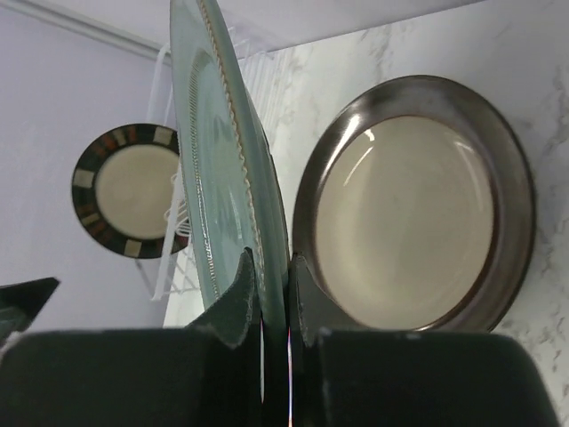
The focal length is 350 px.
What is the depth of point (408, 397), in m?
0.031
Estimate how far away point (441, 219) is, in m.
0.259
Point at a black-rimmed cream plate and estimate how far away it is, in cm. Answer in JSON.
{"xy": [121, 181], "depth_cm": 56.1}
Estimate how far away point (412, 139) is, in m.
0.279
